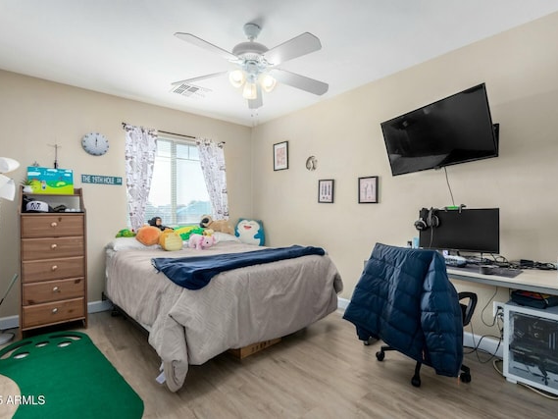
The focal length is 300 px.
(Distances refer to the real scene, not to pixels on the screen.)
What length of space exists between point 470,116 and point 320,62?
1430 millimetres

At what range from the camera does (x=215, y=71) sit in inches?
122

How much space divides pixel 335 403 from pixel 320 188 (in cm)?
253

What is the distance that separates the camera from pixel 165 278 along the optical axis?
2180 mm

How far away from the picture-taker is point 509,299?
224 centimetres

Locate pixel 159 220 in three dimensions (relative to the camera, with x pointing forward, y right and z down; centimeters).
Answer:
(379, -150, 13)

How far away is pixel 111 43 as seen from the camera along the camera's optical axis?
8.50 feet

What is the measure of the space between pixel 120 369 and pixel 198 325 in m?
0.82

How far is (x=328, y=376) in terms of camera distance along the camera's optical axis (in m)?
2.11

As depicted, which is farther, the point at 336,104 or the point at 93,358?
the point at 336,104

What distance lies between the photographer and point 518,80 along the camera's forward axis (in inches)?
89.0

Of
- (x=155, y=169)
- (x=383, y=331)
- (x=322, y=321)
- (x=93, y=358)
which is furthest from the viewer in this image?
(x=155, y=169)

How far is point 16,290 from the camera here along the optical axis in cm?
314

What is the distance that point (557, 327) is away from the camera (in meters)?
1.79

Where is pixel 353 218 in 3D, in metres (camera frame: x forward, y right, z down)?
(3.48, 0.89, 0.10)

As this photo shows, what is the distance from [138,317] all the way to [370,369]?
186 centimetres

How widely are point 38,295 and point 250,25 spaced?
300 cm

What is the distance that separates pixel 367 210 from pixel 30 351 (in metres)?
3.36

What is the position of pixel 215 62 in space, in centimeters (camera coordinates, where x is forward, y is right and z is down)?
(290, -61, -143)

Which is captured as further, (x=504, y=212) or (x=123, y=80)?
(x=123, y=80)

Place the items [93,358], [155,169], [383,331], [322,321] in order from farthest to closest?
1. [155,169]
2. [322,321]
3. [93,358]
4. [383,331]

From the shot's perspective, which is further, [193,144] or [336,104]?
[193,144]

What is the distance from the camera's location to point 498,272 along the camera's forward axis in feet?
6.42
